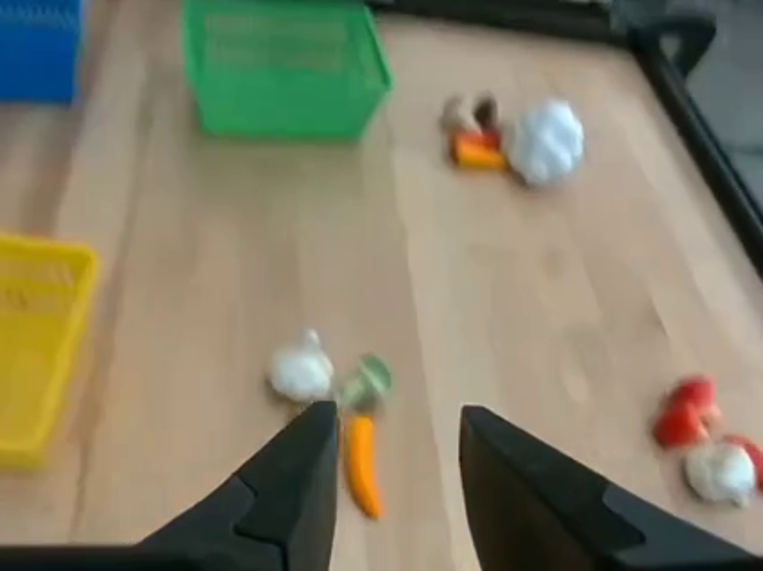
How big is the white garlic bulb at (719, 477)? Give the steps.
Physical span ≈ 3.6 cm
Endpoints: (716, 502), (724, 442)
Span in pixels = √((724 − 716)² + (502 − 442)²) = 61 px
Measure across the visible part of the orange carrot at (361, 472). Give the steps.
Physical span ≈ 5.1 cm
Endpoints: (356, 418), (366, 514)
Span in pixels = √((366 − 356)² + (514 − 418)²) = 97 px
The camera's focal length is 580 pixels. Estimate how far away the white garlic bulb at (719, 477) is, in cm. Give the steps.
Depth = focal length × physical span ÷ span in pixels = 580 × 3.6 ÷ 61 = 34.2 cm
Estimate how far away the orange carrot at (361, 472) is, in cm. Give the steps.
Depth = focal length × physical span ÷ span in pixels = 580 × 5.1 ÷ 97 = 30.5 cm
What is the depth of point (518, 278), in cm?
42.0
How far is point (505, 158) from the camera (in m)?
0.48
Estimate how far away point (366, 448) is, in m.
0.31
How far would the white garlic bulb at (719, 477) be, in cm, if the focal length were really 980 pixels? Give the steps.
Depth = focal length × physical span ÷ span in pixels = 980 × 3.6 ÷ 61 = 57.8 cm
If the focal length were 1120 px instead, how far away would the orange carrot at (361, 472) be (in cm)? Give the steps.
Depth = focal length × physical span ÷ span in pixels = 1120 × 5.1 ÷ 97 = 58.9 cm
